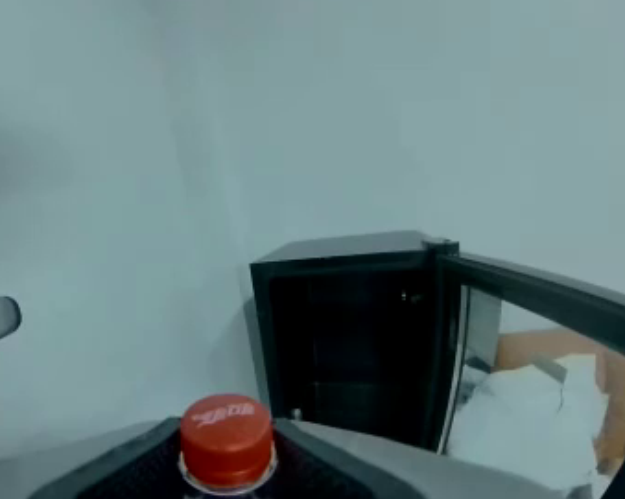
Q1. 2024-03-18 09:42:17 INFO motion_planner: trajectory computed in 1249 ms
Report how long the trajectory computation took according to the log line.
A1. 1249 ms

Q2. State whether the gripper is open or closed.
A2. The gripper appears to be closed around a bottle.

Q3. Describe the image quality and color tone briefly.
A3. Slightly soft, with a cool bluish tint.

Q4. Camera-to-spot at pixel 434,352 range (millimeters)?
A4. 479

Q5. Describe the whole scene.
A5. A bottle with a red cap is at the bottom of the view, in front of a small black fridge-like cabinet with its door open. The cabinet stands on a pale surface against a plain light wall. Through the door's glass, white crumpled material and something brown like cardboard can be seen.

